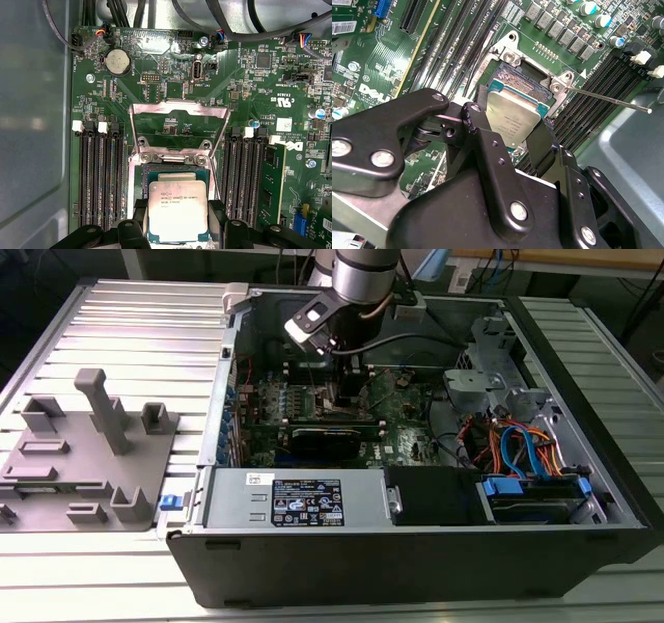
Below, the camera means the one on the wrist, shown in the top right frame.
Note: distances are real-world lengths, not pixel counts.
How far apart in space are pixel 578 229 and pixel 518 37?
0.132 metres

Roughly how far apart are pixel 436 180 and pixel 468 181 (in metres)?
0.159

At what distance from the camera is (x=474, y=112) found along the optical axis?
0.347ft

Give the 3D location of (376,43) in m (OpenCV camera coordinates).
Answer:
(-0.090, -0.060, 0.151)

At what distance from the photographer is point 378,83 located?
0.165m

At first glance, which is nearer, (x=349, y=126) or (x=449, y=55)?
(x=349, y=126)

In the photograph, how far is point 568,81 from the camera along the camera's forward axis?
0.555ft

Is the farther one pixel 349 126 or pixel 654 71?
pixel 654 71

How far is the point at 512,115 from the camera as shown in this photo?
145 millimetres

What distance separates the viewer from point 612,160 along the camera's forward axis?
6.80 inches

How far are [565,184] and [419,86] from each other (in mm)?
132

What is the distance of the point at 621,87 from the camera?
0.559ft

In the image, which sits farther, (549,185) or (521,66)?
(521,66)

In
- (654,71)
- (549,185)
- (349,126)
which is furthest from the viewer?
(654,71)

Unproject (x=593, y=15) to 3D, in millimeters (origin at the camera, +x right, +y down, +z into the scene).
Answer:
(70, -78, 148)

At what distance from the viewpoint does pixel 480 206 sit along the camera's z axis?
0.207ft

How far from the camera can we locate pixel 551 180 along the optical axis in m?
0.106

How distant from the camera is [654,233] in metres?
0.122

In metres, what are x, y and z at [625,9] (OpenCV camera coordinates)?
(0.093, -0.082, 0.147)

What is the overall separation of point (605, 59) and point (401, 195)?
0.170 metres

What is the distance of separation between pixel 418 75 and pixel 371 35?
0.136 feet

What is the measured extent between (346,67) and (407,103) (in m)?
0.113

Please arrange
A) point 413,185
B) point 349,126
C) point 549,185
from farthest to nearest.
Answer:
point 413,185
point 549,185
point 349,126
